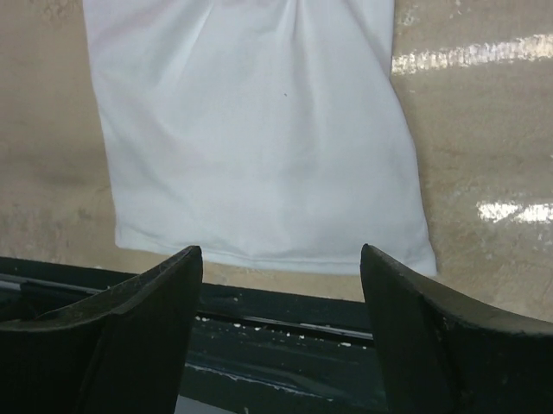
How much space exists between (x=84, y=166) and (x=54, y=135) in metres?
0.06

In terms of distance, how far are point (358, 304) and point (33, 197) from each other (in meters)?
0.43

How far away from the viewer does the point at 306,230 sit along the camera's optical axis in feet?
0.95

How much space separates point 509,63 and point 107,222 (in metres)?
0.41

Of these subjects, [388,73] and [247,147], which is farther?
[247,147]

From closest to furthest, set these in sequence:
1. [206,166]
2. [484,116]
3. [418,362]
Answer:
[418,362] < [484,116] < [206,166]

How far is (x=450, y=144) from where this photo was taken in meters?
0.23

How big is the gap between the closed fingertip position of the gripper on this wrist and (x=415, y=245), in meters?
0.15

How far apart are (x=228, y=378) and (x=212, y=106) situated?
0.28 meters

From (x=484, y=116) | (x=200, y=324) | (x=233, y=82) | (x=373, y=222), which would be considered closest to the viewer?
(x=484, y=116)

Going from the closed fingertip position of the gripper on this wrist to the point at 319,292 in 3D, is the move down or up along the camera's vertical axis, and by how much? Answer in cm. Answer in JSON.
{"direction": "down", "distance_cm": 5.5}

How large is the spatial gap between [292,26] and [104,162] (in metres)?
0.25

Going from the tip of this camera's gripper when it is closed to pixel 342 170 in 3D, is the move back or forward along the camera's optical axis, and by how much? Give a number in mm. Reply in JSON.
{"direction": "forward", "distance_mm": 114}

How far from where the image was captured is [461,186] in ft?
0.78

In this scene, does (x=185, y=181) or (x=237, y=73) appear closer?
(x=237, y=73)

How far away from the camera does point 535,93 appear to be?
0.681 ft

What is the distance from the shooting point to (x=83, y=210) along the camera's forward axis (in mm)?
409

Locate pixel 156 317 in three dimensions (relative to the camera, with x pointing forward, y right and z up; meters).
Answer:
(0.095, -0.036, -0.030)

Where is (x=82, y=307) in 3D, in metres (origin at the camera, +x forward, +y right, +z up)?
(0.080, -0.048, -0.023)

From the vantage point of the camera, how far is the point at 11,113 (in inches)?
16.44

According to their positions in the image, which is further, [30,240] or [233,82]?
[30,240]

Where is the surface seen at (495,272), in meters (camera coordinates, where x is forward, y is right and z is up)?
(0.242, 0.153, -0.043)

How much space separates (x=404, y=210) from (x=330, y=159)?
6.8cm

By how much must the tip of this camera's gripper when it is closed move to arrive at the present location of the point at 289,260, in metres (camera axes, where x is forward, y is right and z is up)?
(0.157, 0.007, -0.025)

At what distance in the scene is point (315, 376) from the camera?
12.70 inches

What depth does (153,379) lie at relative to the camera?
0.304 feet

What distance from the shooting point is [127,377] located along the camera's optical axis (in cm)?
7.8
